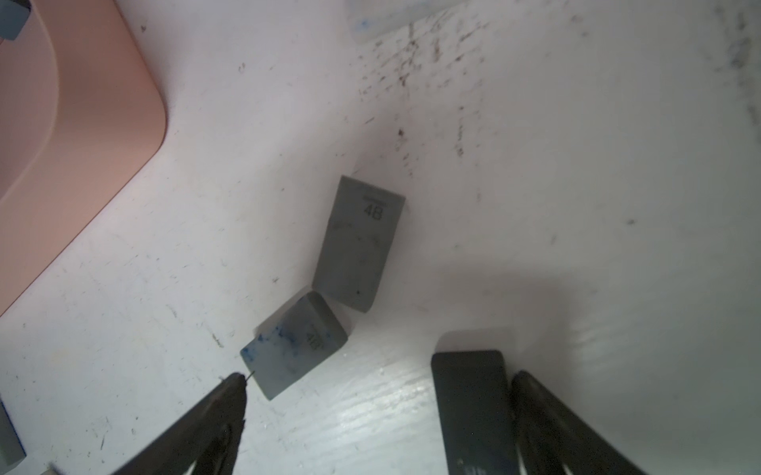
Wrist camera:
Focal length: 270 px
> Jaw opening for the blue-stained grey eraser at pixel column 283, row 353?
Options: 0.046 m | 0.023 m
0.023 m
